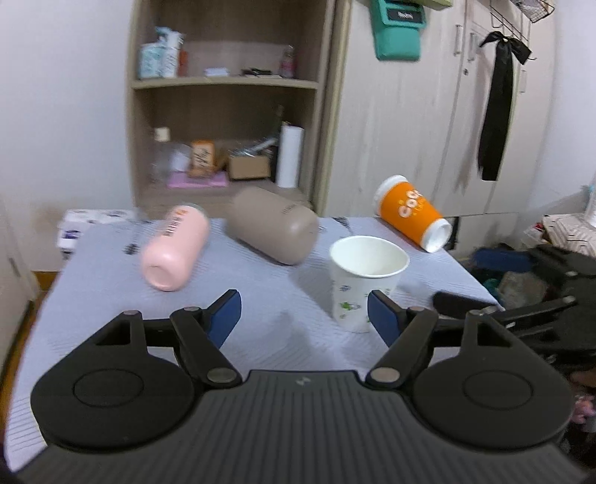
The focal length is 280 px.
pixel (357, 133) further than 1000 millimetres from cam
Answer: No.
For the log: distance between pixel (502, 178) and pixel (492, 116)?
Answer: 414 millimetres.
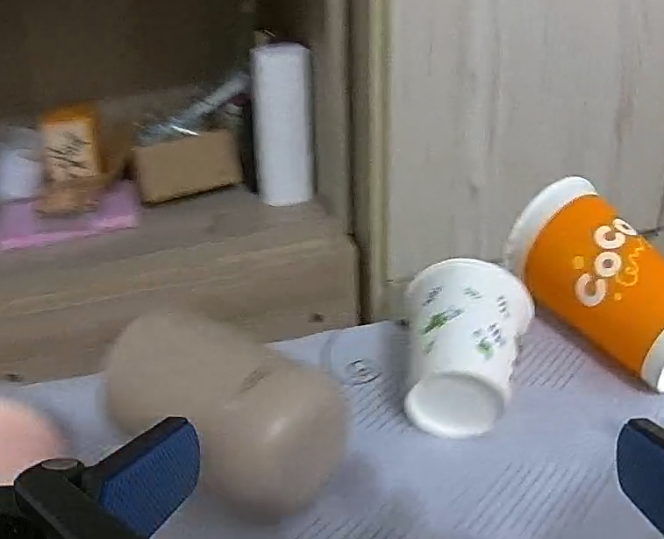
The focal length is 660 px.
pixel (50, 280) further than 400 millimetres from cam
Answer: Yes.
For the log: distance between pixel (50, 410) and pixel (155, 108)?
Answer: 577 millimetres.
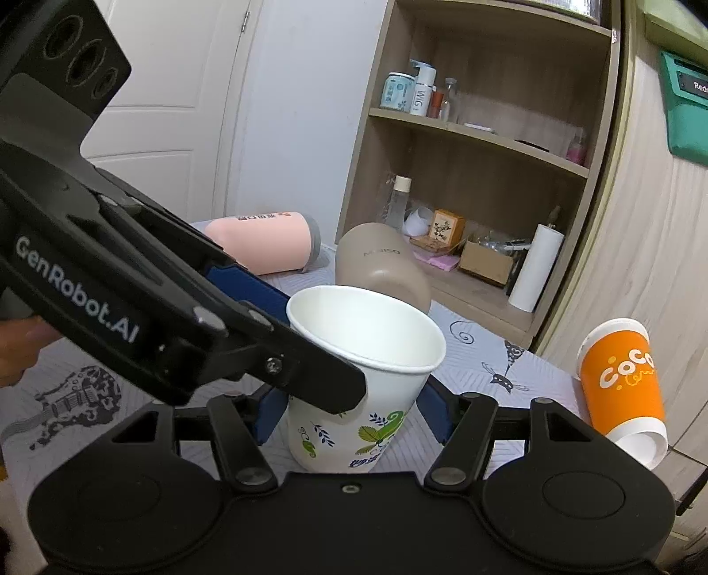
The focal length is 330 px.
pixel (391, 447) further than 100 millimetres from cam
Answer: Yes.
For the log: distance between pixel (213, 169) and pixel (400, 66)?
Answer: 983 millimetres.
